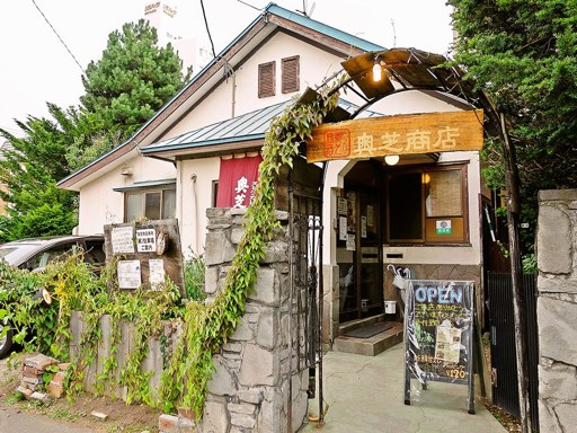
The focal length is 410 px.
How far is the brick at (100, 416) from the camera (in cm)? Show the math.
Edges: (90, 412), (107, 418)
Actual size ≈ 19.1 cm
Apparent size = √((107 - 90)² + (418 - 412)²) = 18 px
Depth = focal length × actual size / apparent size = 410 × 19.1 / 18 = 435.1 cm
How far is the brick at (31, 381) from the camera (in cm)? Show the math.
Edges: (21, 380), (42, 380)
Actual size ≈ 26.4 cm
Apparent size = 42 - 21 = 21 px
Depth = focal length × actual size / apparent size = 410 × 26.4 / 21 = 515.4 cm
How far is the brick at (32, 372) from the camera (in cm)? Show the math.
Edges: (22, 370), (42, 374)
Actual size ≈ 25.2 cm
Apparent size = √((42 - 22)² + (374 - 370)²) = 20 px
Depth = focal length × actual size / apparent size = 410 × 25.2 / 20 = 516.6 cm
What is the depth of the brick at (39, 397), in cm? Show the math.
Edges: (31, 393), (48, 399)
Actual size ≈ 21.6 cm
Apparent size = √((48 - 31)² + (399 - 393)²) = 18 px
Depth = focal length × actual size / apparent size = 410 × 21.6 / 18 = 492.0 cm
